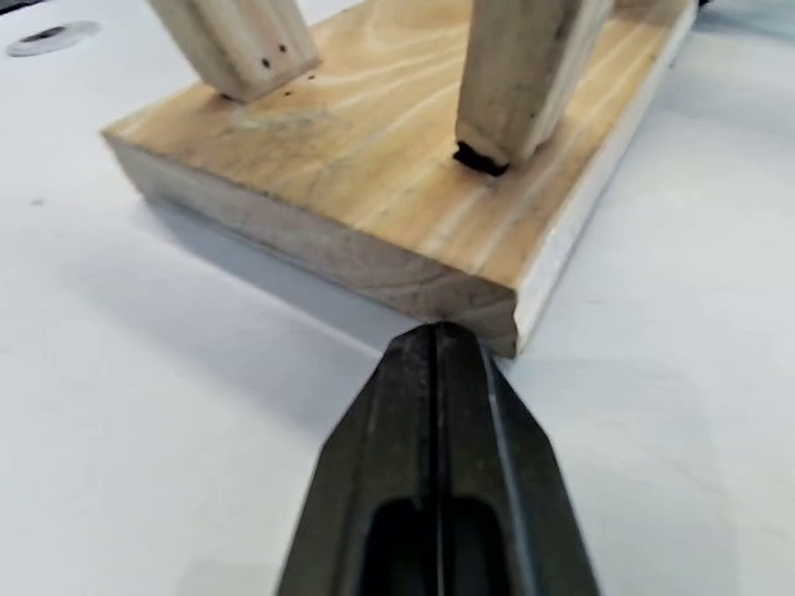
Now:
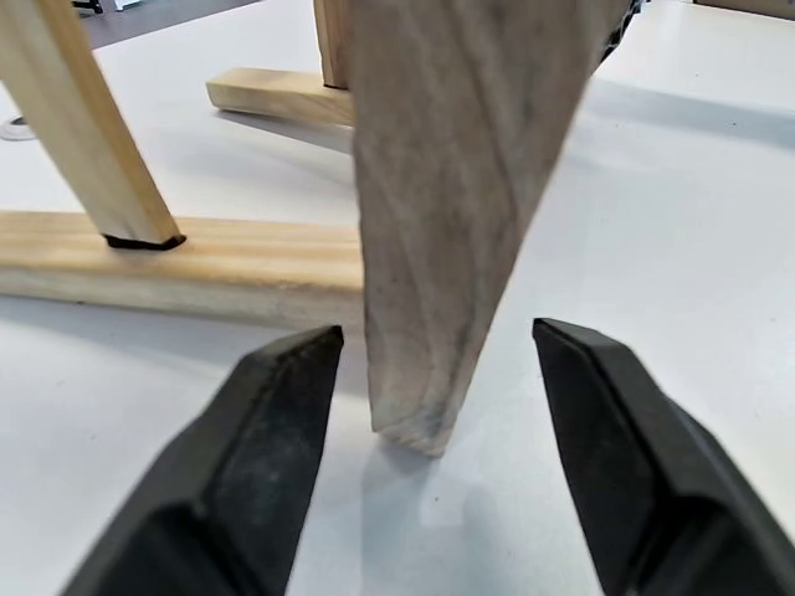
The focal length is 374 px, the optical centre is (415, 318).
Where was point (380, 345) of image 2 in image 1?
moved
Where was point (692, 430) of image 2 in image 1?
on the gripper
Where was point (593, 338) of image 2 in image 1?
on the gripper
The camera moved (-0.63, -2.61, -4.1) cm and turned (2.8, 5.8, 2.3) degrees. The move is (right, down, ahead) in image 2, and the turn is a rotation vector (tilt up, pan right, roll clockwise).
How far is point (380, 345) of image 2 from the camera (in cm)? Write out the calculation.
Match in image 1: it moved, so can't triangulate
Depth ≈ 9.4 cm
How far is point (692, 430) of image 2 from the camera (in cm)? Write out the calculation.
Match in image 1: it moves with the camera, so can't triangulate
Depth ≈ 5.7 cm
